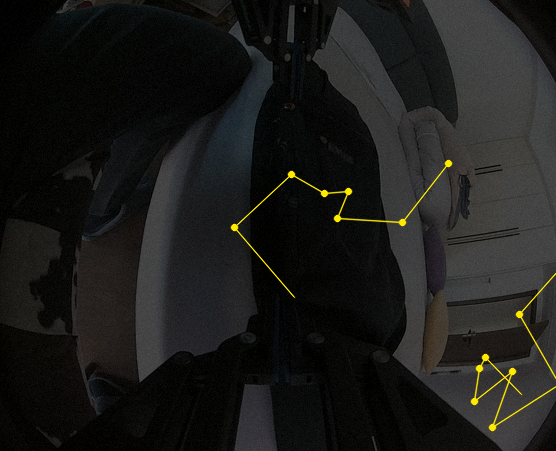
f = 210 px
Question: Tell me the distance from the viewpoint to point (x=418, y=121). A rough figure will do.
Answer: 100 centimeters

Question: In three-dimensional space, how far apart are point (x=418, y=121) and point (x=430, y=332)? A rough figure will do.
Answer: 124 centimeters

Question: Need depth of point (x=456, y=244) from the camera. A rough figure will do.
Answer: 233 centimeters

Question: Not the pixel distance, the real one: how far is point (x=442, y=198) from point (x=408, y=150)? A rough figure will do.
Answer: 35 centimeters

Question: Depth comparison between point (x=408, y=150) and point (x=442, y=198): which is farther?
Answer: point (x=408, y=150)

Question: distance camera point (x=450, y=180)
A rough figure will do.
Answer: 86 centimeters

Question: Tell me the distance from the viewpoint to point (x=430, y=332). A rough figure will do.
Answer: 83 centimeters

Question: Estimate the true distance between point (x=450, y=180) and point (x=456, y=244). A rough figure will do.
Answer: 223 centimeters

